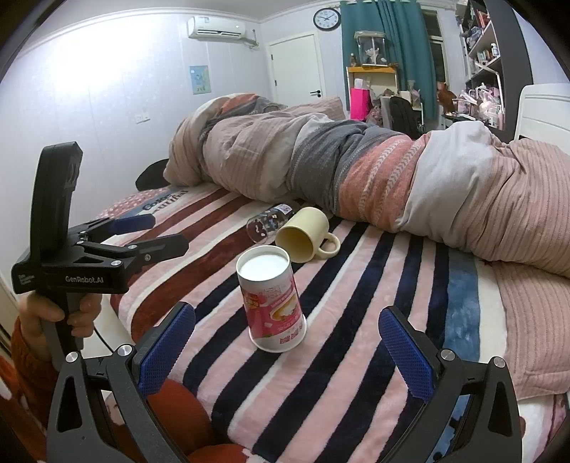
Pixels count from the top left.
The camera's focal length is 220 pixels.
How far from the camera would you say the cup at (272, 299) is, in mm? 215 millimetres.
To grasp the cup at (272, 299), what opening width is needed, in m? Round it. 0.06 metres.
